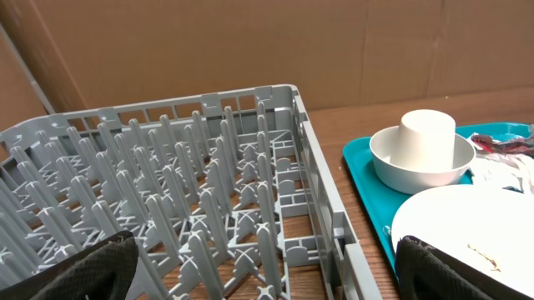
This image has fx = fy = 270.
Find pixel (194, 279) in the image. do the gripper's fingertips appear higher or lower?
Higher
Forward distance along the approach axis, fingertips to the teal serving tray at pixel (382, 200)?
0.203 m
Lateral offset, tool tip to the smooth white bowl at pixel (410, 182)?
Right: 0.168 m
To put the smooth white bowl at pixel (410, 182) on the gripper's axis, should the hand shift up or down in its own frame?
Down
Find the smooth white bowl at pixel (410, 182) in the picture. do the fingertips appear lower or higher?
Lower
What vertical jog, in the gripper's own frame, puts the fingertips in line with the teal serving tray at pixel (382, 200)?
Down: 0.130 m
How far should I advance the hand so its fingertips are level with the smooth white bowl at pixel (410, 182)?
0.197 m
